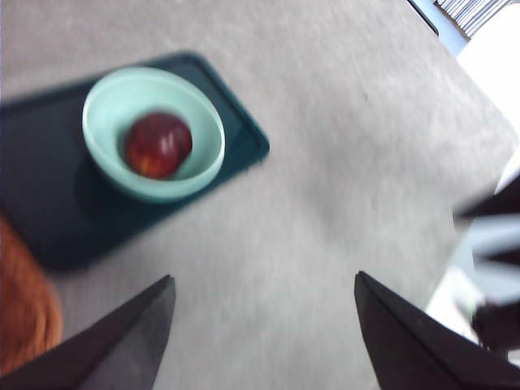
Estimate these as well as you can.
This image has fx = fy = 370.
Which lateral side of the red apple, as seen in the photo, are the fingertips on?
Right.
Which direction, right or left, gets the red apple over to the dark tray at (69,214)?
Left.
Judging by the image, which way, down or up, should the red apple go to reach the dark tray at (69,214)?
Down.
